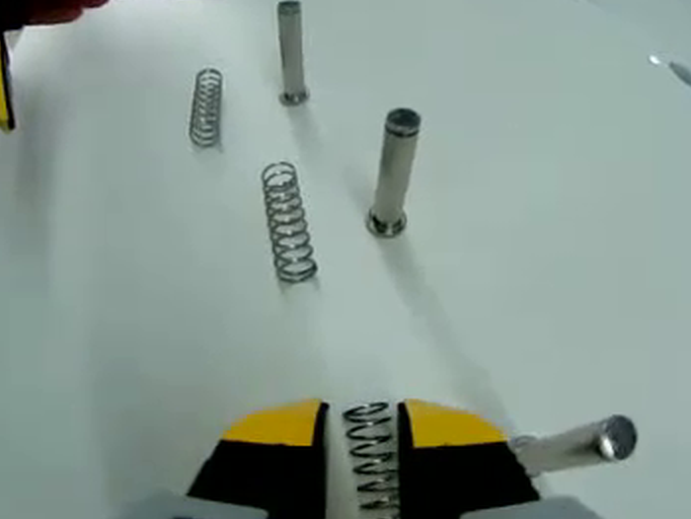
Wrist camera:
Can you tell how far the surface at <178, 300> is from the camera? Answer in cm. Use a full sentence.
The distance from the camera to the surface at <178, 300> is 15.4cm.
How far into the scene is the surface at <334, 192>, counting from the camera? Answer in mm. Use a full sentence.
Looking through the camera, the surface at <334, 192> is about 183mm away.
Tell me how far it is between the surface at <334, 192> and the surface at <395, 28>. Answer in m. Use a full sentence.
The Euclidean distance from the surface at <334, 192> to the surface at <395, 28> measures 0.161m.
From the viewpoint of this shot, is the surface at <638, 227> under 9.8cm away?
no
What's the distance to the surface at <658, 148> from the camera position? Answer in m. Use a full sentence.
From the lens, the surface at <658, 148> is about 0.211m away.
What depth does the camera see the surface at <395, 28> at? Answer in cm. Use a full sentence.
The surface at <395, 28> has a depth from the camera of 26.3cm.
